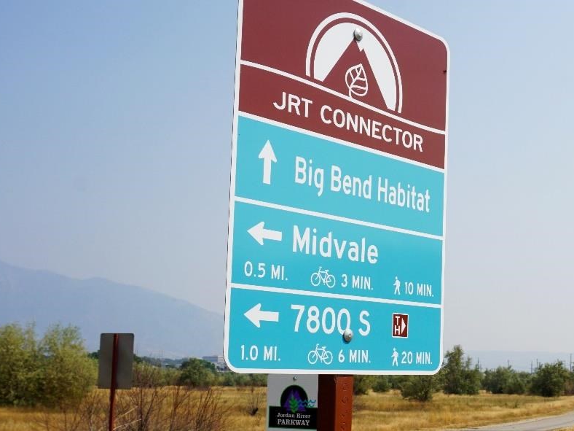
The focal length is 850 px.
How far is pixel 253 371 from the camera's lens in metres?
3.42

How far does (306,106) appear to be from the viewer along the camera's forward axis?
374 cm

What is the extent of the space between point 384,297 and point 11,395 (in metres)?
50.7

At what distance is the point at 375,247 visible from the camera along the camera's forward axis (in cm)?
407

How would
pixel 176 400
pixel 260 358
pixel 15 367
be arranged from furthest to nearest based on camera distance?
pixel 15 367, pixel 176 400, pixel 260 358

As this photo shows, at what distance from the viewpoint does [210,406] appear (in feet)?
59.4

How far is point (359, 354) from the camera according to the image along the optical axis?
13.0 ft

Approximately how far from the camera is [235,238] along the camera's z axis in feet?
10.9

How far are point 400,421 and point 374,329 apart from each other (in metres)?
43.3

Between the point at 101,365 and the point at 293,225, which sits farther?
the point at 101,365

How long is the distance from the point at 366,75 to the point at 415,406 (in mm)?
63681

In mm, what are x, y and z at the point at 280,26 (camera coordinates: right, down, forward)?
(-27, -812, 3646)

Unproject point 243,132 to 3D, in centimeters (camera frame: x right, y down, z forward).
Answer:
(-17, -33, 340)

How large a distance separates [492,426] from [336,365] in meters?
44.2

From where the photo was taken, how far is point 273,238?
348 cm

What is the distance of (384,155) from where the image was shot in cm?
421

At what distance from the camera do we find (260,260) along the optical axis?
11.2 feet

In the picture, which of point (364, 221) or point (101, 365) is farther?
point (101, 365)

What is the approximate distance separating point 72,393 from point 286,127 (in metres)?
50.1

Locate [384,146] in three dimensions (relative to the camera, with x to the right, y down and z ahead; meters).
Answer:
(0.49, -0.34, 4.22)

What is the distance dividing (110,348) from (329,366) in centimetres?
787

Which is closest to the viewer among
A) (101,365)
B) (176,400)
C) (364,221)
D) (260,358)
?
(260,358)
